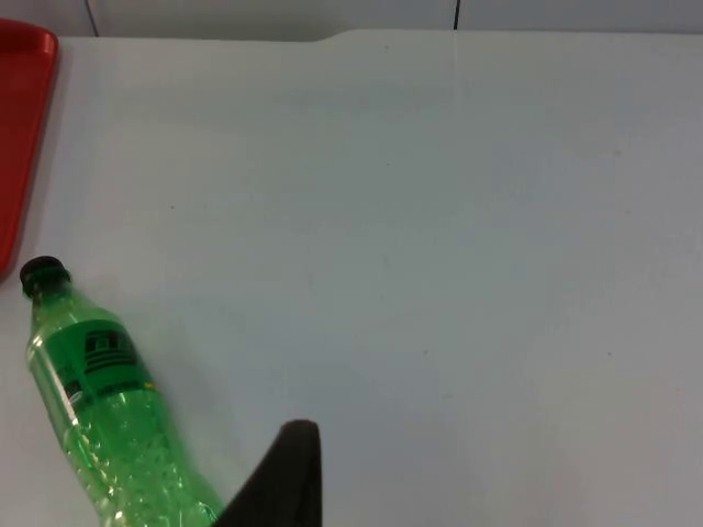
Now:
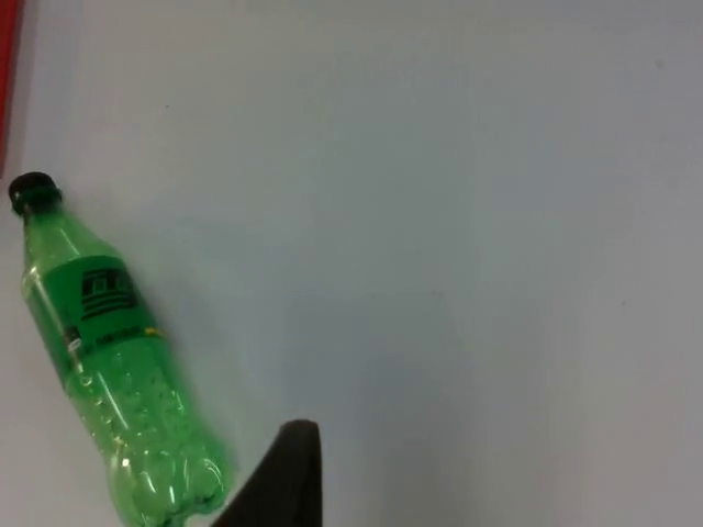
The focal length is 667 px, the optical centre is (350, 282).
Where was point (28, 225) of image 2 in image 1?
[36, 302]
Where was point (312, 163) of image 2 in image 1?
[301, 247]
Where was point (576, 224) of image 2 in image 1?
[549, 287]
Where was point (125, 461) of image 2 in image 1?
[119, 514]
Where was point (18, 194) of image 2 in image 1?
[28, 276]
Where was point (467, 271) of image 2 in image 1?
[451, 331]
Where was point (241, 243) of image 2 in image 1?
[236, 317]
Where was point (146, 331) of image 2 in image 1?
[145, 385]
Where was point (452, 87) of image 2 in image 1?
[425, 182]
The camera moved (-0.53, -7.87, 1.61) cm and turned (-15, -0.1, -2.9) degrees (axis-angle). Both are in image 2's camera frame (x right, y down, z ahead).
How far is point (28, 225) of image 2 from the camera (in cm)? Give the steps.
In image 1: (36, 302)
Lens distortion: small
Corrected for the turn = (36, 302) rotated by (15, 0.1, 2.9) degrees = (32, 108)
Parallax in y = 108 - 225 = -117 px
Pixels from centre = 108 - 282 = -174 px
Depth = (focal length * move down - pixels from centre * move ahead) / parallax = (667 * (-7.87) - (-174) * 1.61) / (-117) = (-5249.29 - (-280.14)) / (-117) = -4969.15 / (-117) = 42.5 cm
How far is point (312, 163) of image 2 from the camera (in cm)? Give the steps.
In image 1: (301, 247)
Lens distortion: small
Corrected for the turn = (301, 247) rotated by (15, 0.1, 2.9) degrees = (306, 63)
Parallax in y = 63 - 163 = -100 px
Pixels from centre = 63 - 282 = -219 px
Depth = (focal length * move down - pixels from centre * move ahead) / parallax = (667 * (-7.87) - (-219) * 1.61) / (-100) = (-5249.29 - (-352.59)) / (-100) = -4896.7 / (-100) = 49.0 cm
